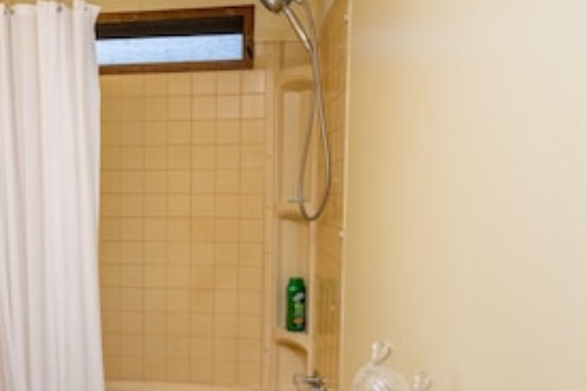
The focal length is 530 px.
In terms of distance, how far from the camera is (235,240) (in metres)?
2.73

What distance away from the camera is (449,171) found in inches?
40.9

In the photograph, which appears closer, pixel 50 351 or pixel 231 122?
pixel 50 351

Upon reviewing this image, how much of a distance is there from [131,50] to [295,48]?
80 centimetres

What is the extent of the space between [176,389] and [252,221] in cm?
94

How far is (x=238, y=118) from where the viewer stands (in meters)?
2.72

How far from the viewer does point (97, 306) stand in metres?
1.81

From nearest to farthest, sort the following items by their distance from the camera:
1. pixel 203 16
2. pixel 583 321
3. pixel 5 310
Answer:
pixel 583 321 < pixel 5 310 < pixel 203 16

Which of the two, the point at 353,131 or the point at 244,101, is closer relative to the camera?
the point at 353,131

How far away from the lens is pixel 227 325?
2.71m

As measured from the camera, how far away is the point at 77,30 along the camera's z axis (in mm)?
1807

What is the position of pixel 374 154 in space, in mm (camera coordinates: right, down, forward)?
(186, -102, 1530)

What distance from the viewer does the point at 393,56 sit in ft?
4.52

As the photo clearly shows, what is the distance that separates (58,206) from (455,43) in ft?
4.39

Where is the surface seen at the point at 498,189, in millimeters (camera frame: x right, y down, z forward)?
(268, -5, 861)

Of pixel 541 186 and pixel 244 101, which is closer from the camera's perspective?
pixel 541 186

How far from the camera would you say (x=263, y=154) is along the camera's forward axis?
8.96ft

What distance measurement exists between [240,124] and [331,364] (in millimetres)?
1271

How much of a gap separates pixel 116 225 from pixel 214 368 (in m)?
0.90

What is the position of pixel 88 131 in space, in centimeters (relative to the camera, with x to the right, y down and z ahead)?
(-74, -23, 181)

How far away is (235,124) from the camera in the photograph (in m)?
2.72

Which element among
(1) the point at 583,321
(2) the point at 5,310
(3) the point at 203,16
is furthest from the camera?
(3) the point at 203,16

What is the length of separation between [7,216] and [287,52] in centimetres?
155
